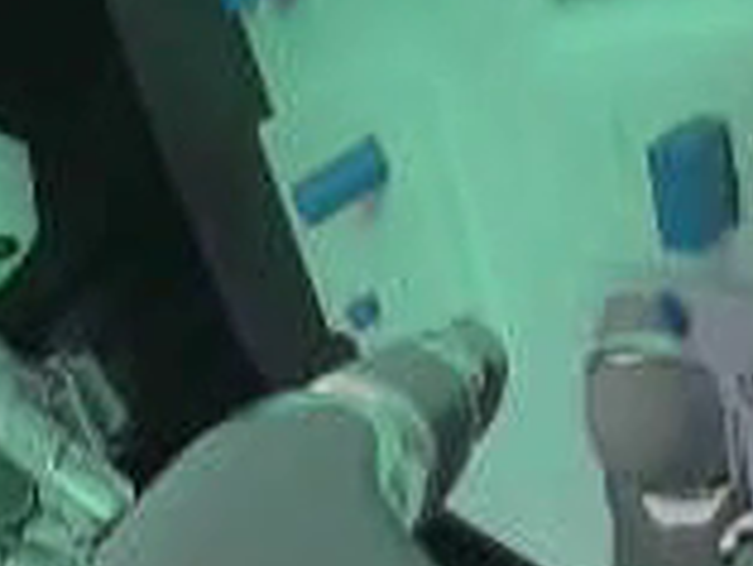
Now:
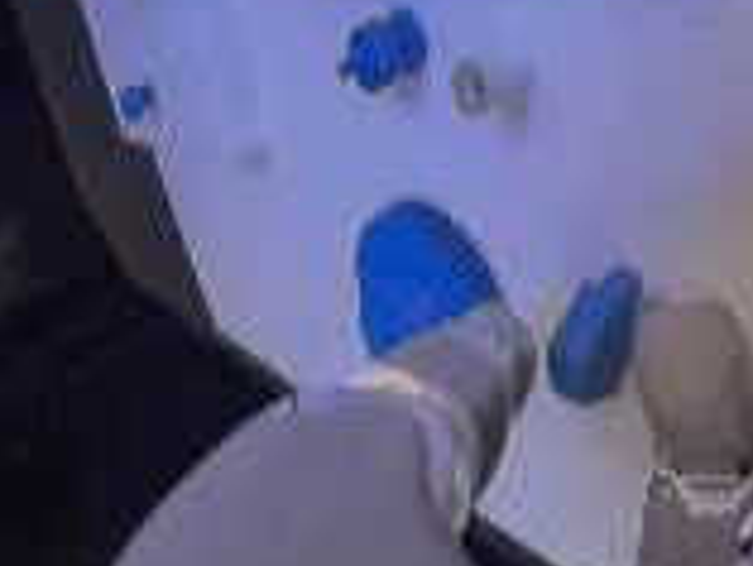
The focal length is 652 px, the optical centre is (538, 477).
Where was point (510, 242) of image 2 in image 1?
out of view
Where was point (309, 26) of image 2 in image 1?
[569, 293]
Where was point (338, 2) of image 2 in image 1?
[602, 282]
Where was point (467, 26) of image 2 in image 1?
[735, 327]
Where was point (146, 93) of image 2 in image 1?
[372, 307]
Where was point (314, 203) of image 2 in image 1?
[555, 426]
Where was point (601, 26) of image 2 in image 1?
out of view
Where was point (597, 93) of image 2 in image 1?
out of view
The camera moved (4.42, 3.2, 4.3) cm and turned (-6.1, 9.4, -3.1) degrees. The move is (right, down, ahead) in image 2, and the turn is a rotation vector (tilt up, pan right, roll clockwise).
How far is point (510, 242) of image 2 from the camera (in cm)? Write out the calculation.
In image 1: out of view, so can't triangulate
Estimated depth ≈ 16.2 cm
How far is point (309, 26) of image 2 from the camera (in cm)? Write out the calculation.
In image 1: (569, 293)
Lens distortion: too large to triangulate
Estimated depth ≈ 16.4 cm
